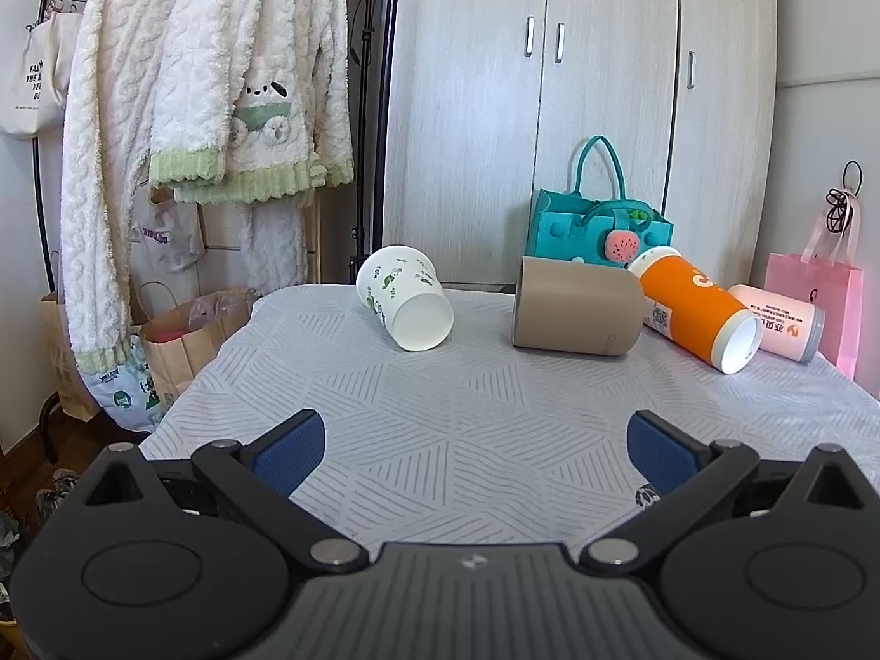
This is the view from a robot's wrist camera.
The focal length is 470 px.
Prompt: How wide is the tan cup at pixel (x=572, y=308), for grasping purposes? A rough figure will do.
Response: 7 cm

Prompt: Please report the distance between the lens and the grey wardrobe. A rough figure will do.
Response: 95 cm

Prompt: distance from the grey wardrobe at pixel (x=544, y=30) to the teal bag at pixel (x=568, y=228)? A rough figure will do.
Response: 48 cm

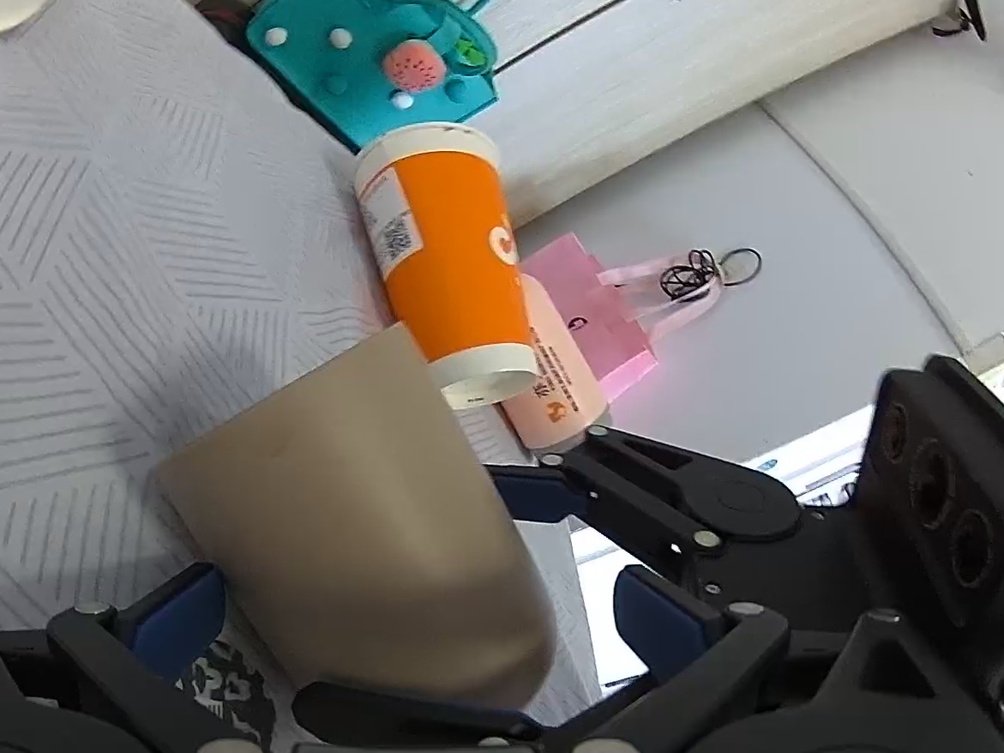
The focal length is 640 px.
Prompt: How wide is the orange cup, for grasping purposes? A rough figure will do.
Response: 7 cm

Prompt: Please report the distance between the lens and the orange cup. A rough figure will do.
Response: 30 cm

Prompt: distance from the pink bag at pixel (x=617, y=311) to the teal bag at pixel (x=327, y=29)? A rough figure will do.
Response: 61 cm

